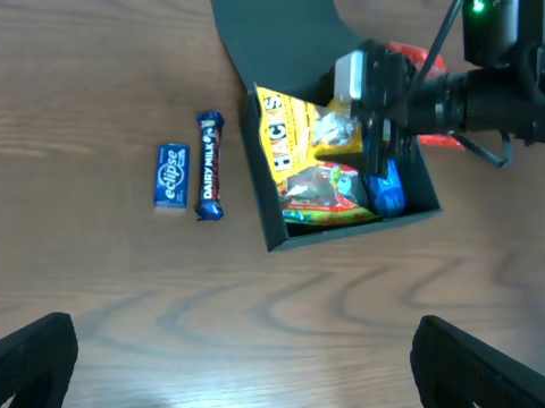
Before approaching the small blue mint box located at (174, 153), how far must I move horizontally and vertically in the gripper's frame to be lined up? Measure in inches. left by 3.3, down by 2.9
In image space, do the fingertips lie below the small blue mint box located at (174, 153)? yes
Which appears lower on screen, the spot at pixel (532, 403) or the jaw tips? the spot at pixel (532, 403)
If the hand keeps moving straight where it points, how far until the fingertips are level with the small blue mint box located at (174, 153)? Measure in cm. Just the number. 37.2
